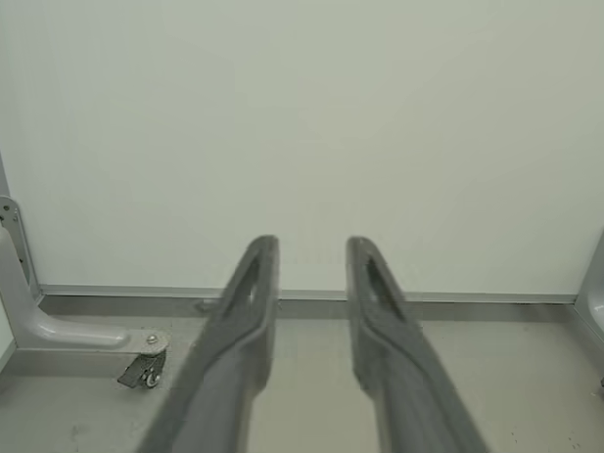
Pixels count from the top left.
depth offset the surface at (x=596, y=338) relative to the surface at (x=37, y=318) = 212 millimetres.
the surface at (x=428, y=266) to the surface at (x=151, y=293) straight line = 449 millimetres.
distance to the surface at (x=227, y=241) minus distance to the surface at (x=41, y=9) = 176 millimetres.
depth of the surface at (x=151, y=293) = 771 millimetres.
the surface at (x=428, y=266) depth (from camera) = 782 millimetres.
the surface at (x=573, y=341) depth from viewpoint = 831 millimetres.
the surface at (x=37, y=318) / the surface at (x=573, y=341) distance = 851 millimetres.
